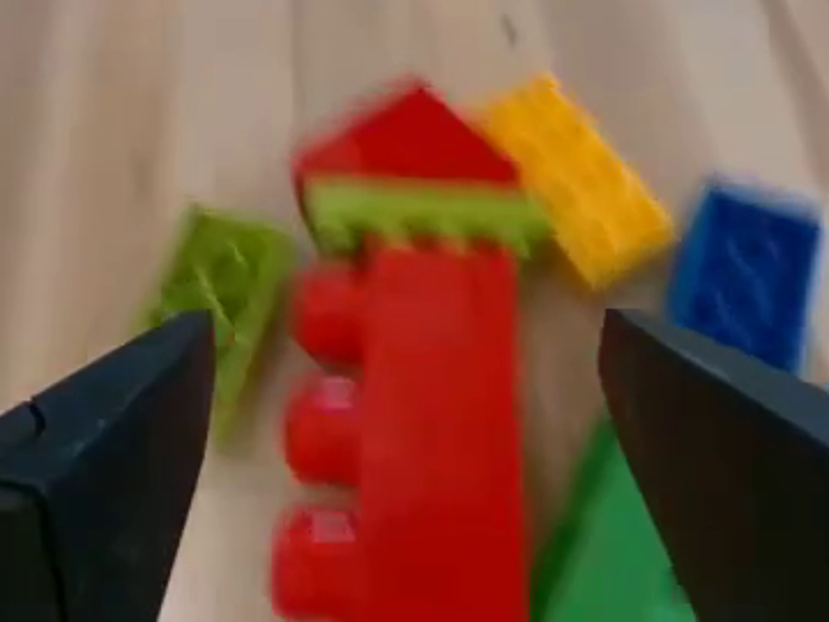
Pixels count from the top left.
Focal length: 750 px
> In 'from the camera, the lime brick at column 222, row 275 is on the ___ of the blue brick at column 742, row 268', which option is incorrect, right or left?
right
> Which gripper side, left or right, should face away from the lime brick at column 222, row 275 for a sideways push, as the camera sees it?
right
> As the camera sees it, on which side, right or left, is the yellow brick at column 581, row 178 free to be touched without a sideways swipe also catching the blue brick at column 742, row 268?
left
